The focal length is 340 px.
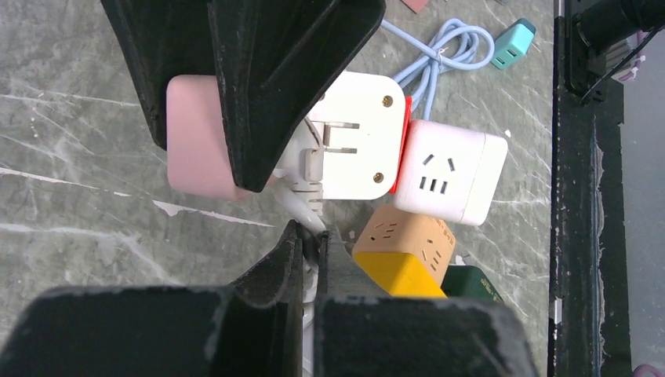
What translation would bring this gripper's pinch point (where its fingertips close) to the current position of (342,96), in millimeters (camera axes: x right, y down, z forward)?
(11, -63, 14)

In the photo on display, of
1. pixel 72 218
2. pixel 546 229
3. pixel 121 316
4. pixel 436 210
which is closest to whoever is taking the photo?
pixel 121 316

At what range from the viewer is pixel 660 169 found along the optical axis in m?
0.495

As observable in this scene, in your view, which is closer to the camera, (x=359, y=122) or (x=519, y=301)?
(x=359, y=122)

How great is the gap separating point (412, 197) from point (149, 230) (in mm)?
211

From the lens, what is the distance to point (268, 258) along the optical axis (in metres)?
0.101

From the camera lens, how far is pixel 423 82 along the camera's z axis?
1.126 ft

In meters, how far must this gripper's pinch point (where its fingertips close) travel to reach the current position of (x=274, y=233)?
0.162

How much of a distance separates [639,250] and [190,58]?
581 millimetres

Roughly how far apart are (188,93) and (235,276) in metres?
0.207

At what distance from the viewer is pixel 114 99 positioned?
28.1cm

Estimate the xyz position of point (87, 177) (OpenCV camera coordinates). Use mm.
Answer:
(-193, -11, 265)

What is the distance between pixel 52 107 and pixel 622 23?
643 millimetres

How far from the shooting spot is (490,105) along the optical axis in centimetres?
41.4

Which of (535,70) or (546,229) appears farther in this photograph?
(535,70)

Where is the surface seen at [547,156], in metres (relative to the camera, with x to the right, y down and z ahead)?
(0.277, -0.043, 0.431)

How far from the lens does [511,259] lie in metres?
0.383

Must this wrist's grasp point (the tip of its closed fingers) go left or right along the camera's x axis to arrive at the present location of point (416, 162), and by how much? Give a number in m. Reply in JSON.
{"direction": "right", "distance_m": 0.053}

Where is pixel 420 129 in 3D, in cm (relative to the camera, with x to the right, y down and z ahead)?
(4.9, -3.4, 18.7)

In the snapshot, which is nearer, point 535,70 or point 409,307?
point 409,307

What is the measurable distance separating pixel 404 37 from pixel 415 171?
22.7 centimetres

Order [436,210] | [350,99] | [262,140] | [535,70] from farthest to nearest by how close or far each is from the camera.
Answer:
[535,70] → [436,210] → [350,99] → [262,140]

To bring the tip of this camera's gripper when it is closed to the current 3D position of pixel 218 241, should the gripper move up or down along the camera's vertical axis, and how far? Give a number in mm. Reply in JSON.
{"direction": "down", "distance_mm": 26}

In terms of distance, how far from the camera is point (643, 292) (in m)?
0.435

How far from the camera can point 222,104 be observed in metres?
0.100

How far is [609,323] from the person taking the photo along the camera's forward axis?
407 millimetres

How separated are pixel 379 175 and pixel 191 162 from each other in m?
0.098
